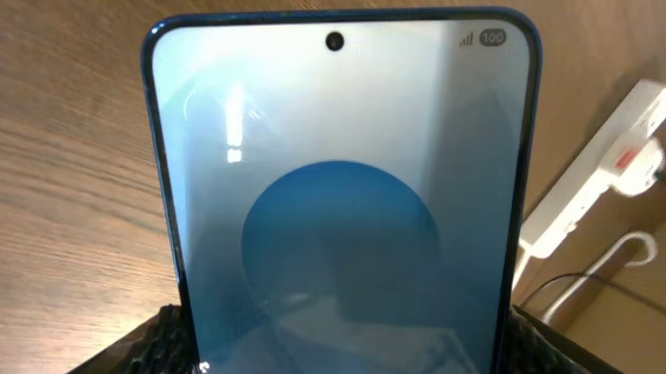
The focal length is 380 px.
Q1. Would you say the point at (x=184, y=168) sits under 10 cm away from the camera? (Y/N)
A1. Y

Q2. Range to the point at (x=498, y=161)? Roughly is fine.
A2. 7 cm

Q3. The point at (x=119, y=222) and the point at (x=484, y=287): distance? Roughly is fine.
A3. 18 cm

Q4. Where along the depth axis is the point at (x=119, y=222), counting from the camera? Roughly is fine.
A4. 19 cm

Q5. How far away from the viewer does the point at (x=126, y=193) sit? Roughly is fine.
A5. 19 cm

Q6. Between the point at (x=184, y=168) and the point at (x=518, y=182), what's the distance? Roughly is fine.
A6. 7 cm

